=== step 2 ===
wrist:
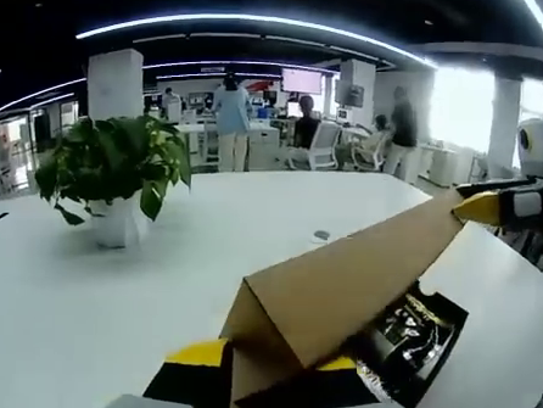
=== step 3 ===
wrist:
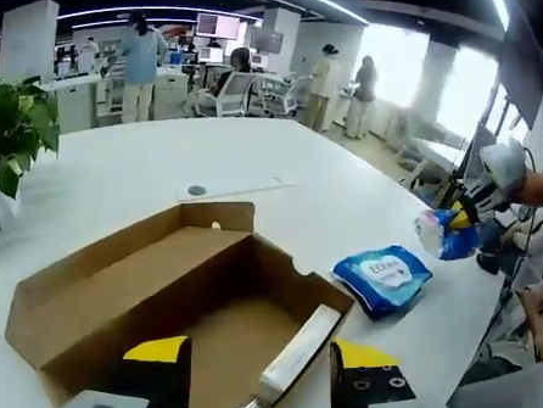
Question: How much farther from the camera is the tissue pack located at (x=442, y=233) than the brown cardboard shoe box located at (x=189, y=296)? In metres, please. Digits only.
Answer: 0.1

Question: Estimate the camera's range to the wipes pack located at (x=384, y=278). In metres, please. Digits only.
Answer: 0.4

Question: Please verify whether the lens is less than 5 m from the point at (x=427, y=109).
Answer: Yes.

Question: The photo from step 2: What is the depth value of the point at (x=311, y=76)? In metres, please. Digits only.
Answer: 3.0

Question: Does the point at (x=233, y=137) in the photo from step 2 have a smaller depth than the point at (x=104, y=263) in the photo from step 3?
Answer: No.

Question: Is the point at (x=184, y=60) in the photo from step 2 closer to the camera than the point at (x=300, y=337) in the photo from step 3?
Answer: No.

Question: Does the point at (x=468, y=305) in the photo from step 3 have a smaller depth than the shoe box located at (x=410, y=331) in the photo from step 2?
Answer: No.

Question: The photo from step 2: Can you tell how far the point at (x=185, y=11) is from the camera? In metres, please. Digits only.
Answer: 2.7

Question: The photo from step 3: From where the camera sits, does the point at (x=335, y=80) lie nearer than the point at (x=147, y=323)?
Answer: No.

